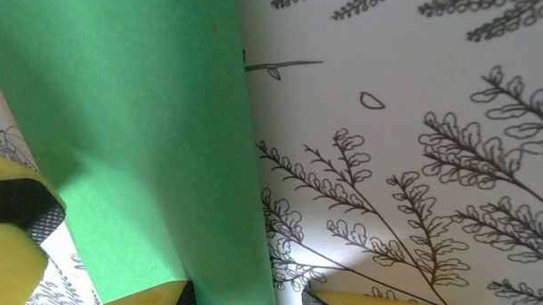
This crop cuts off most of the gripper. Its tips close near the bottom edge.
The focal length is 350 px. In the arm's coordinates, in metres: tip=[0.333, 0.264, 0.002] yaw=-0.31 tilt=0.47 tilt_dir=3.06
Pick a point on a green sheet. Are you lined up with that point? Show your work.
Green sheet: pixel (110, 44)
Spot straight below the gripper: (262, 294)
Gap right in the picture ~ -0.032 m
Gap up in the picture ~ 0.062 m
Picture right, in the arm's axes = (cos(yaw), sin(yaw)) = (cos(-0.31), sin(-0.31)) = (0.952, -0.305)
Picture up, in the arm's axes = (-sin(yaw), cos(yaw)) = (0.305, 0.952)
Move = gap right * picture right + gap up * picture up = -0.032 * (0.952, -0.305) + 0.062 * (0.305, 0.952) = (-0.012, 0.069) m
Goal = tip + move = (0.333, 0.264) + (-0.012, 0.069) = (0.321, 0.333) m
Distance to move = sqrt((-0.012)**2 + 0.069**2) = 0.070 m
Lined up (within 0.02 m)? 0.070 >= 0.02, so no
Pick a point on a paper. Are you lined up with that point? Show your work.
Paper: pixel (400, 147)
Spot straight below the gripper: (262, 294)
Gap right in the picture ~ 0.026 m
Gap up in the picture ~ 0.049 m
Picture right, in the arm's axes = (cos(yaw), sin(yaw)) = (cos(-0.31), sin(-0.31)) = (0.952, -0.305)
Picture up, in the arm's axes = (-sin(yaw), cos(yaw)) = (0.305, 0.952)
Move = gap right * picture right + gap up * picture up = 0.026 * (0.952, -0.305) + 0.049 * (0.305, 0.952) = (0.040, 0.039) m
Goal = tip + move = (0.333, 0.264) + (0.040, 0.039) = (0.373, 0.303) m
Distance to move = sqrt(0.040**2 + 0.039**2) = 0.056 m
Lined up (within 0.02 m)? 0.056 >= 0.02, so no
